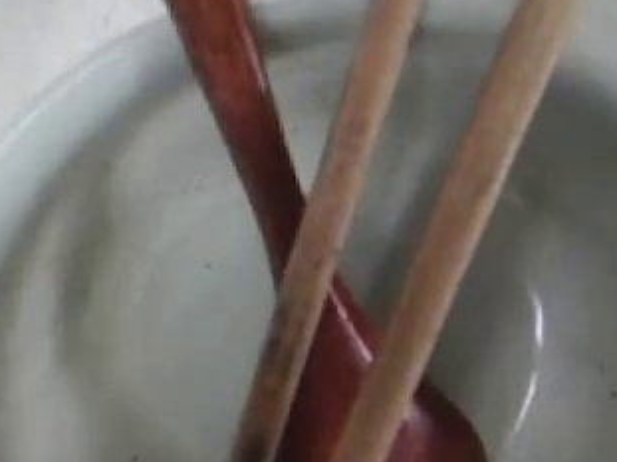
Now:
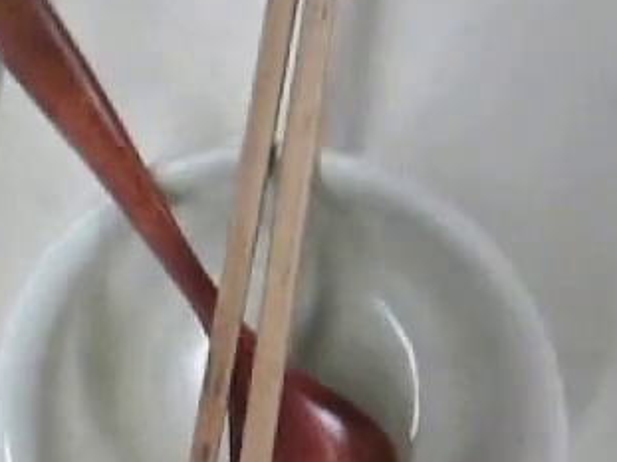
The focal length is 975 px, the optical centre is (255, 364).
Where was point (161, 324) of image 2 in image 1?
[183, 219]
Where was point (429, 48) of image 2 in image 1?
out of view
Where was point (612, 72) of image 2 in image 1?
out of view
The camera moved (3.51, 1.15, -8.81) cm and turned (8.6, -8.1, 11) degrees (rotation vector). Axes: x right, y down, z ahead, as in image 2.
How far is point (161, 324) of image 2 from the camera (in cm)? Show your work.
Same point in image 1: (183, 219)
Lens distortion: small
With the camera's turn undone = (183, 219) rotated by (-8.6, 8.1, -11) degrees = (308, 369)
Shift in x = 308 − 161 = 147 px
Pixels from centre = 308 − 255 = 53 px
Depth = (focal length × move right − pixels from centre × move ahead) ÷ shift = (975 × 3.51 − 53 × (-8.81)) ÷ 147 = (3422.25 − (-466.93)) ÷ 147 = 3889.18 ÷ 147 = 26.5 cm
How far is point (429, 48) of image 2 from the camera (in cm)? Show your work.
Same point in image 1: out of view, so can't triangulate
Depth by eye ≈ 24.7 cm
